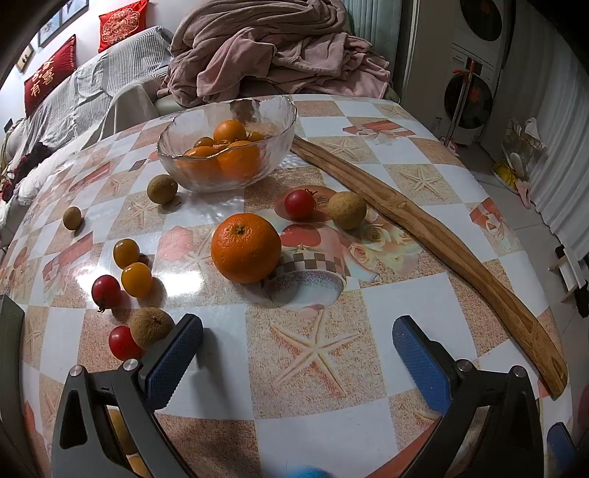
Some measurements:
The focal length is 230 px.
What's the camera's distance to the spot at (124, 142)?
[1] 16.3 centimetres
[2] 26.9 centimetres
[2] 26.9 centimetres

Which is the more faraway one, the spot at (465, 151) or the spot at (316, 253)?
[1] the spot at (465, 151)
[2] the spot at (316, 253)
[1] the spot at (465, 151)

Of the spot at (173, 187) and the spot at (462, 259), is the latter farther from the camera?
[1] Yes
[2] No
[2] No

How far away does the spot at (417, 316) sit from the point where this was shot?
[1] 11.3 centimetres
[2] 6.2 centimetres
[1] 11.3 centimetres

Please tell me the depth of the spot at (175, 140) as seen from the camera.
[1] 6.3 centimetres
[2] 29.0 centimetres
[3] 17.5 centimetres
[4] 10.5 centimetres
[3] 17.5 centimetres

